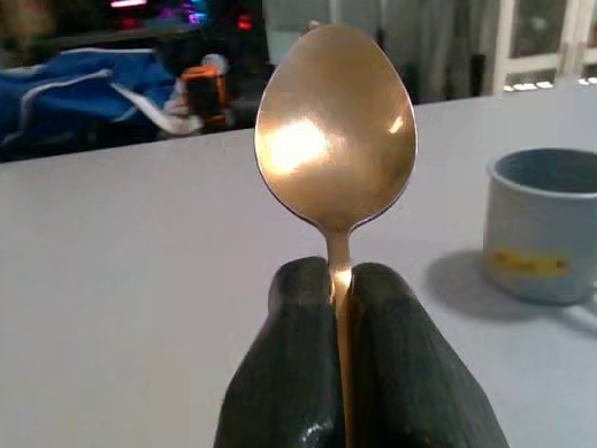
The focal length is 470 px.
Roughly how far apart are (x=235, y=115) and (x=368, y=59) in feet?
2.253

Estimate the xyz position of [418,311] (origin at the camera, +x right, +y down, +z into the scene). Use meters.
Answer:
(0.020, 0.015, 0.078)

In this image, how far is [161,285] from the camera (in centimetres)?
36.2

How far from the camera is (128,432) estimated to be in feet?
0.790

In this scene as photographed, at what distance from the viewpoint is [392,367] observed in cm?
6.5

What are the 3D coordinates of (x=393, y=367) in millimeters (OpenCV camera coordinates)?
(13, 20, 65)

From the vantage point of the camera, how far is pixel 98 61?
78.5cm

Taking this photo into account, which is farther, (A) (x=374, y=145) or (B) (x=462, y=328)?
(B) (x=462, y=328)

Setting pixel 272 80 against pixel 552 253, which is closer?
pixel 272 80

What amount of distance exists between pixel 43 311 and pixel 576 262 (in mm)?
365

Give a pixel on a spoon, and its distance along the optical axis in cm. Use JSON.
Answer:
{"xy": [335, 154], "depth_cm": 12.1}

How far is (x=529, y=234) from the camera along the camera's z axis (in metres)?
0.277

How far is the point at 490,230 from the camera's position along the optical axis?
1.006 feet

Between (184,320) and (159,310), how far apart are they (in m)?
0.026

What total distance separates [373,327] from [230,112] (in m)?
0.760

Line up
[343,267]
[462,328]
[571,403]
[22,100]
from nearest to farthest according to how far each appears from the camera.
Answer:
[343,267]
[571,403]
[462,328]
[22,100]

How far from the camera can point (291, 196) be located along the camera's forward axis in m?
0.121

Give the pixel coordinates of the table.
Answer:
[81,297]

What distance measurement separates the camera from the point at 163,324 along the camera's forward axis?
31.8 centimetres
